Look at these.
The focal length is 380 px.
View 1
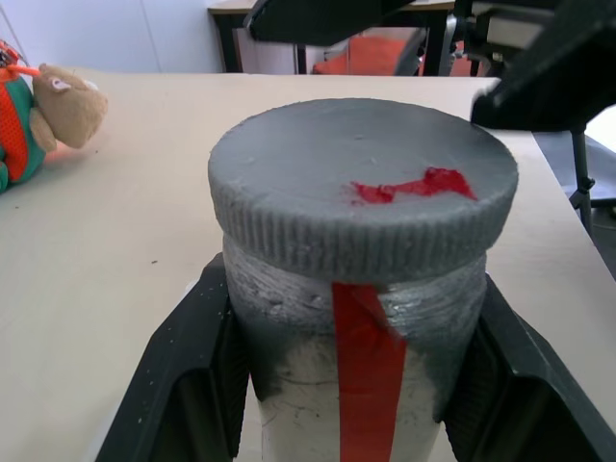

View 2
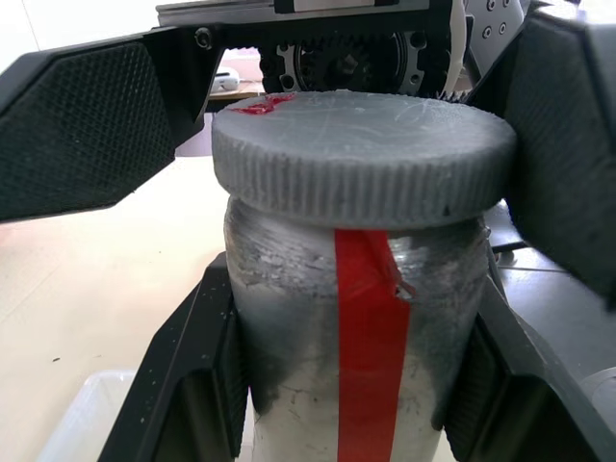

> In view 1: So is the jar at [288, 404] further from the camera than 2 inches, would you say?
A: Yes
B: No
A: Yes
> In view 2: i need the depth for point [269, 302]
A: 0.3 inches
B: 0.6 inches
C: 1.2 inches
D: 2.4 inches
D: 2.4 inches
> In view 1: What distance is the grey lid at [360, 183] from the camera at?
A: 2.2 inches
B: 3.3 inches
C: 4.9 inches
A: 2.2 inches
